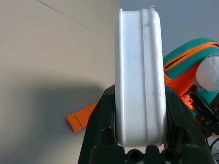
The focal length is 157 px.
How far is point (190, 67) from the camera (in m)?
0.39
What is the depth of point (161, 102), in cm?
8.7
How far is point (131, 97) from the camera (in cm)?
8.7
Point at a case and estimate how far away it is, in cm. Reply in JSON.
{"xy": [138, 67], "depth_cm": 9.1}
